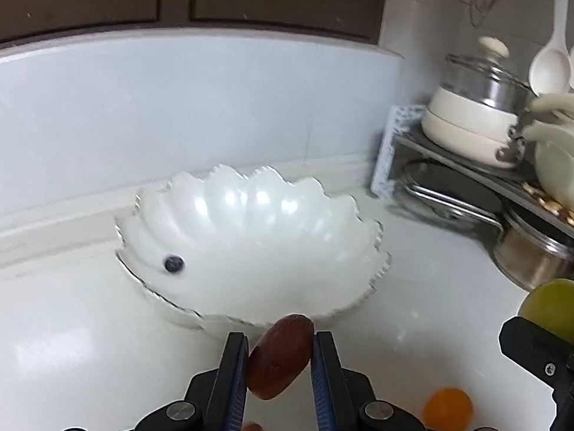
Give your best guess for how wide the dark oval fruit at (281,356) is.

17mm.

From the image, estimate how long the dark oval fruit at (281,356) really is.

30mm.

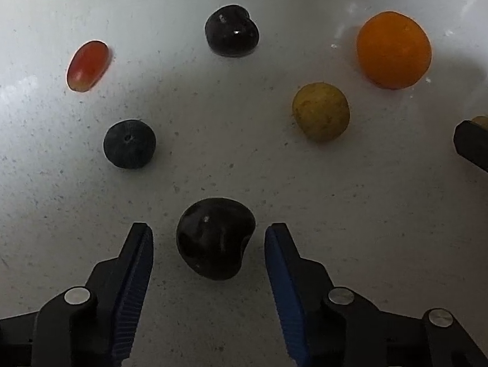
Give your best guess for how wide the blueberry at (129,144) is.

23mm.

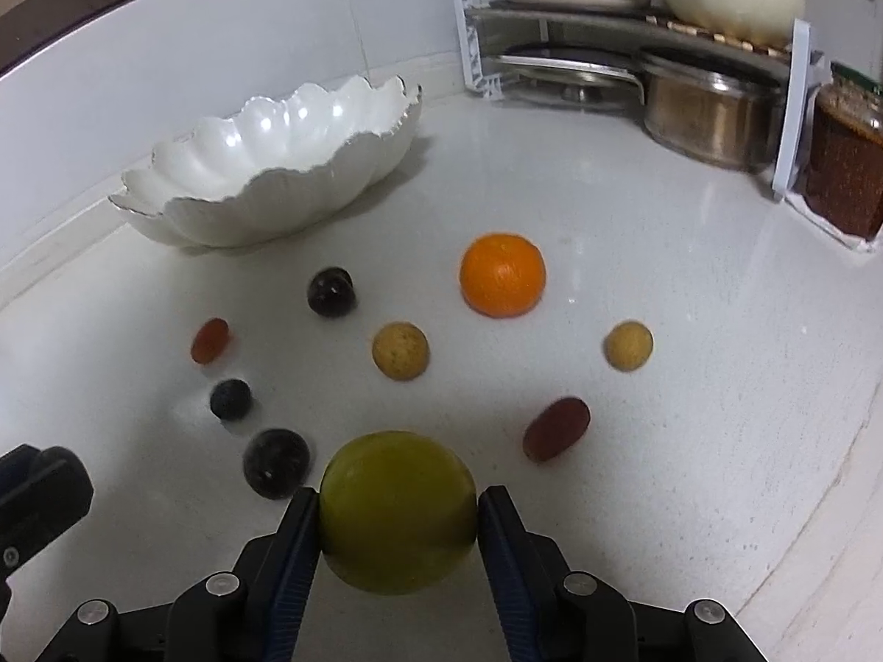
Give your best guess for how wide the green fruit at (395,495) is.

40mm.

